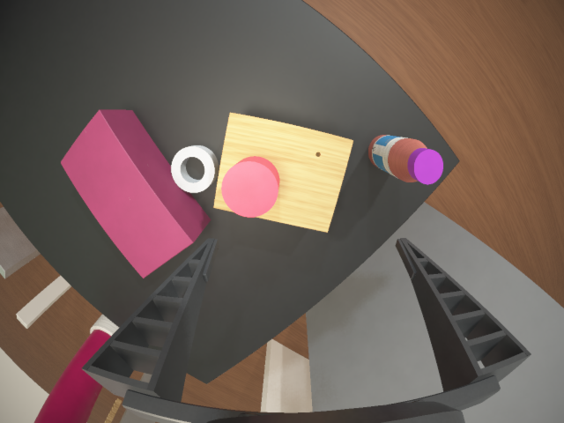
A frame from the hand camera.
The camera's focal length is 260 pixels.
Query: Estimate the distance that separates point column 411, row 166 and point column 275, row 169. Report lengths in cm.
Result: 12.0
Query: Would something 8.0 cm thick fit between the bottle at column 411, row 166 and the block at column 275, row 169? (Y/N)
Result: N
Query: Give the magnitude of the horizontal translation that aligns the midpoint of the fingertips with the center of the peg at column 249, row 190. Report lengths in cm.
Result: 4.2
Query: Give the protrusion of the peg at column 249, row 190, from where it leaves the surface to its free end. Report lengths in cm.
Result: 3.6
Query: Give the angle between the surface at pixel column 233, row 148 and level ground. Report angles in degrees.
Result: 0
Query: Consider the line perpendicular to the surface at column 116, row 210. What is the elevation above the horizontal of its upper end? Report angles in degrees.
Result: 90
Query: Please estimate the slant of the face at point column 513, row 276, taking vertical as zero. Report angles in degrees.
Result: 0
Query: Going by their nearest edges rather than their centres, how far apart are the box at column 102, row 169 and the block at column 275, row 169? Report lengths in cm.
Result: 4.3
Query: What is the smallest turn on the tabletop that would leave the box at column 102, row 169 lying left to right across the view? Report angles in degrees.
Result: 56
